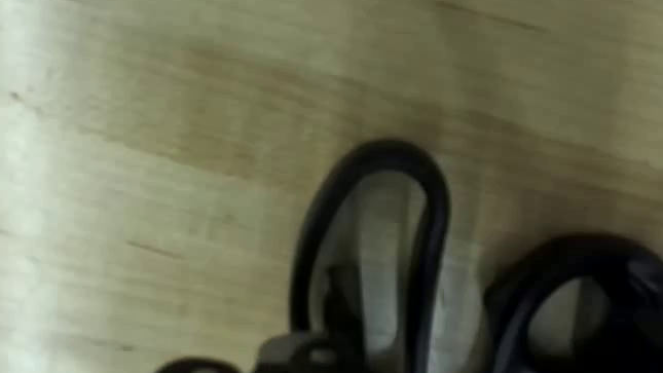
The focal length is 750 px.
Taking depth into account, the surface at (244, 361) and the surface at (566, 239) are 8 centimeters apart.
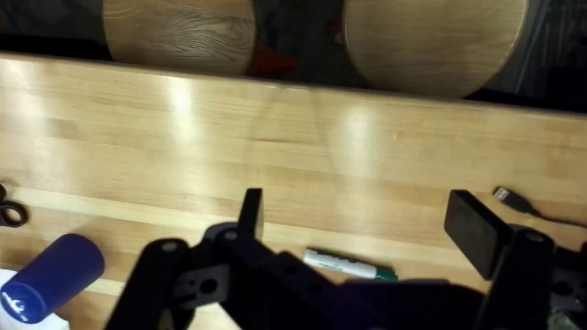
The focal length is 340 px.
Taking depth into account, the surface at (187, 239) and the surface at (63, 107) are 23 centimeters apart.
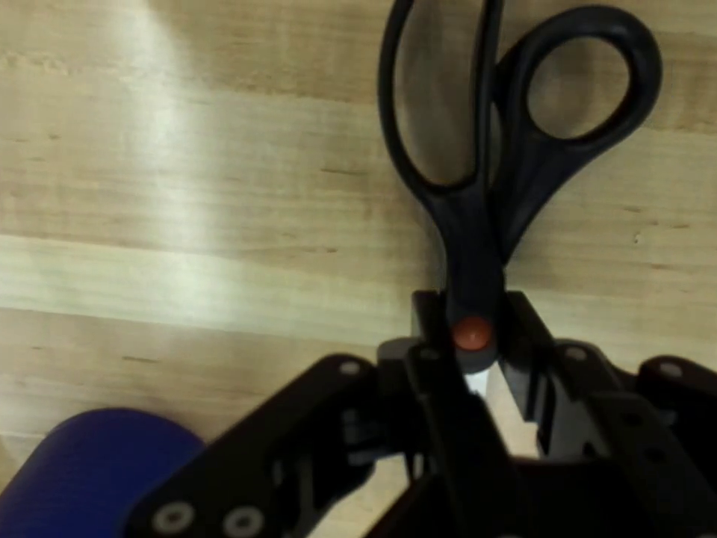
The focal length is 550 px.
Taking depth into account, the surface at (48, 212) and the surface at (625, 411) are 18 centimeters apart.
